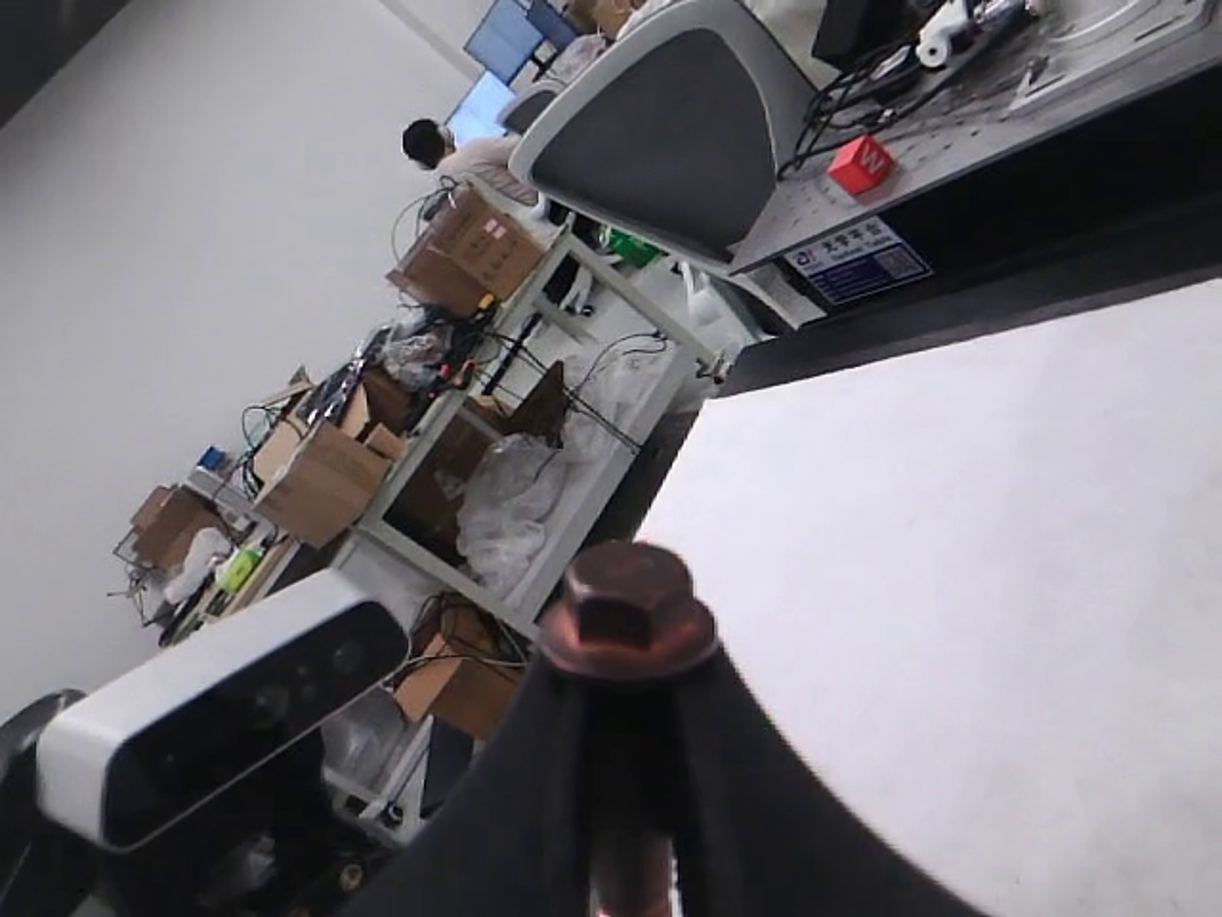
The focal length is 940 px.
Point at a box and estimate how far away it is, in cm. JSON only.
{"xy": [472, 253], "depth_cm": 213.0}
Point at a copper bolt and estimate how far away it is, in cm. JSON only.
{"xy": [631, 621], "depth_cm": 10.2}
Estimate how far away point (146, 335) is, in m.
3.369
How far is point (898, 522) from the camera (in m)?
0.533
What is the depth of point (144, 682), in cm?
24.6
